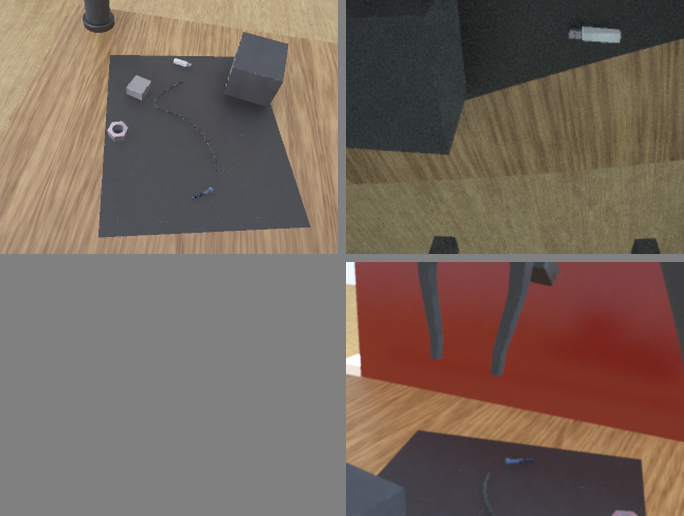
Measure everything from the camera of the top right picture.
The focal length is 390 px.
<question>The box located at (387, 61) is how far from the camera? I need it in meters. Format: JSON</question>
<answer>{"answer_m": 0.287}</answer>
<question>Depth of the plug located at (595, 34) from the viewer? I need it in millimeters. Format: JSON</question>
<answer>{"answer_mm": 347}</answer>
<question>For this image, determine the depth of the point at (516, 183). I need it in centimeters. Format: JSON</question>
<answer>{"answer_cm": 152.3}</answer>
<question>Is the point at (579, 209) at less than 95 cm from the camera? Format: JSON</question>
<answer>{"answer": false}</answer>
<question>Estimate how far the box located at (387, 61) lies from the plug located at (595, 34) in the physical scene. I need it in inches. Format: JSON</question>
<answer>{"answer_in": 7.3}</answer>
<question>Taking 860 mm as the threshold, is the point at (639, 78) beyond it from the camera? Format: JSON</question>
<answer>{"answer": false}</answer>
